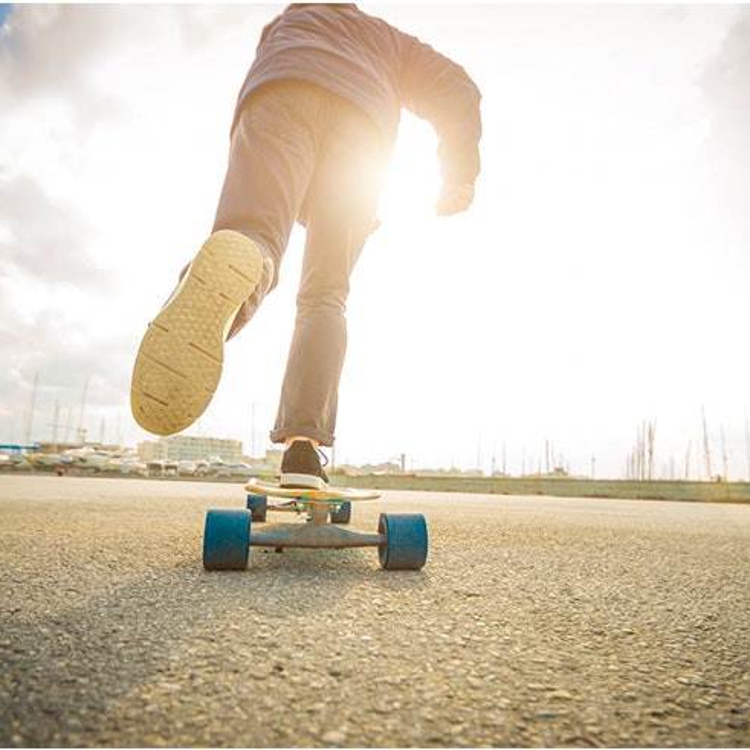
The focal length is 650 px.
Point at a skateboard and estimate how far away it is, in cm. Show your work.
Pixel: (312, 529)
Edge pixels: (205, 524), (426, 530)
Apparent size = √((426 - 205)² + (530 - 524)²) = 221 px
Actual size ≈ 26.2 cm
Distance = focal length × actual size / apparent size = 650 × 26.2 / 221 = 77.1 cm
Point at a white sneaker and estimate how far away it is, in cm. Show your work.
Pixel: (193, 335)
Edge pixels: (148, 431), (239, 232)
Apparent size = √((239 - 148)² + (431 - 232)²) = 219 px
Actual size ≈ 25.6 cm
Distance = focal length × actual size / apparent size = 650 × 25.6 / 219 = 76.0 cm
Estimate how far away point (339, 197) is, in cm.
93.8
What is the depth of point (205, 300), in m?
0.772
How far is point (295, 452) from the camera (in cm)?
84.1
